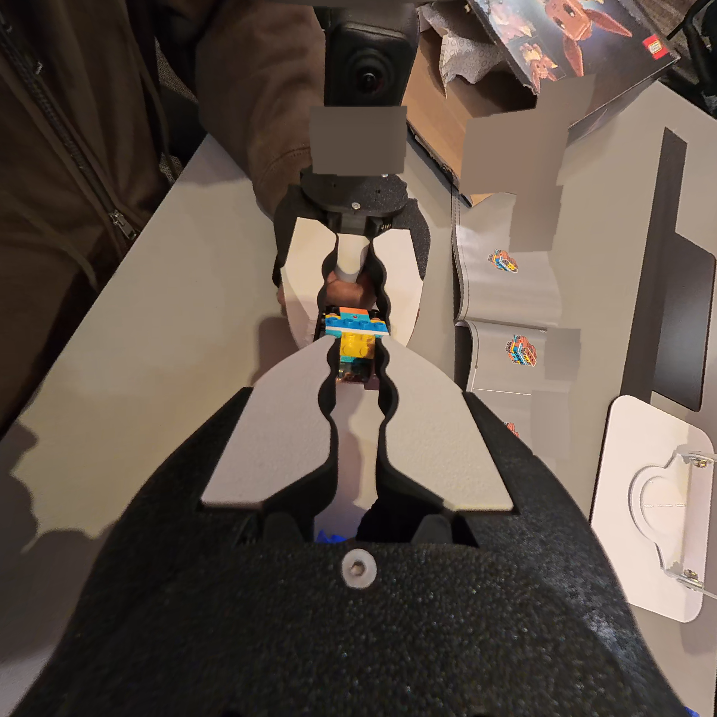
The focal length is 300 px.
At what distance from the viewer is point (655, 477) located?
35.6 cm

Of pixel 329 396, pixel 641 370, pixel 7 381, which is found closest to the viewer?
pixel 329 396

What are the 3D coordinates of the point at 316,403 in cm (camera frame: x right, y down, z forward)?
(-1.3, 1.3, 9.0)

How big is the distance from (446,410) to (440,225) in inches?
13.14

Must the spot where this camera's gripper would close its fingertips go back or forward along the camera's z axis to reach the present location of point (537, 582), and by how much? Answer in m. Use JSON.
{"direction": "back", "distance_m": 0.093}

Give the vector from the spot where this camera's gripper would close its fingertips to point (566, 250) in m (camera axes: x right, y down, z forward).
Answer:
(0.277, -0.135, 0.255)

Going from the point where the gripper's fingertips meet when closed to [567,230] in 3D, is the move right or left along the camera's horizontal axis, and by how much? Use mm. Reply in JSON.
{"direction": "right", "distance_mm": 282}

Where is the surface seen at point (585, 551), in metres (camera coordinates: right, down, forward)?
(0.043, 0.037, 0.057)

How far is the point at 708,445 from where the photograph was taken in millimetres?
391

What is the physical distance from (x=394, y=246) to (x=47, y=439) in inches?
12.32

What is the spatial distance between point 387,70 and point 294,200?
0.270 feet

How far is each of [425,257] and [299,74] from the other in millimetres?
222

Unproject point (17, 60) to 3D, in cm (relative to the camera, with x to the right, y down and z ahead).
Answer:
(-18.5, -16.1, 16.3)

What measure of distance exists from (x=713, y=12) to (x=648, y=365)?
86.34 inches

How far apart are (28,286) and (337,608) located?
0.988ft

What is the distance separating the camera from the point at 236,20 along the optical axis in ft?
0.831

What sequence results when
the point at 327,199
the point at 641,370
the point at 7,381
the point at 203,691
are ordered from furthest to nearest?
the point at 641,370 > the point at 7,381 > the point at 327,199 > the point at 203,691

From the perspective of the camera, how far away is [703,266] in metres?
0.451

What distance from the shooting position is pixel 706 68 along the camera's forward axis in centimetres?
147.0

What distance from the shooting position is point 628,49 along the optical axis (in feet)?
1.238

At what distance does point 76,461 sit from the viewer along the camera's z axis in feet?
0.809

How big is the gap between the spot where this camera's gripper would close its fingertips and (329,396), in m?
0.048

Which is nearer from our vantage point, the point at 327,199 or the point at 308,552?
the point at 308,552

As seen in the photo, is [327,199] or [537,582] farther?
[327,199]

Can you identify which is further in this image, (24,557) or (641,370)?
(641,370)

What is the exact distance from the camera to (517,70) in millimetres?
325

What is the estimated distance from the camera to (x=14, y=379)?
0.230 meters
